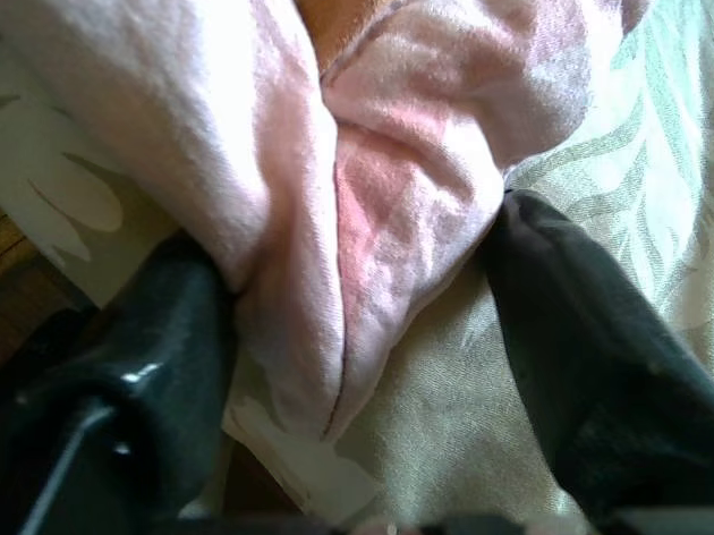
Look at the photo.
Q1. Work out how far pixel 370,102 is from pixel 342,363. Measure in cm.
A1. about 4.2 cm

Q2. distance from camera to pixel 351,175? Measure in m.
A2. about 0.072 m

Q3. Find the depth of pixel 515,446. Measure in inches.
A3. about 4.0 in

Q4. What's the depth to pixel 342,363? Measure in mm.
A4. about 74 mm

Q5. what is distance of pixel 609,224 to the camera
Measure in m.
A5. about 0.111 m

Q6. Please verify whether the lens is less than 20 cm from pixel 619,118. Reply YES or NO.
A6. YES

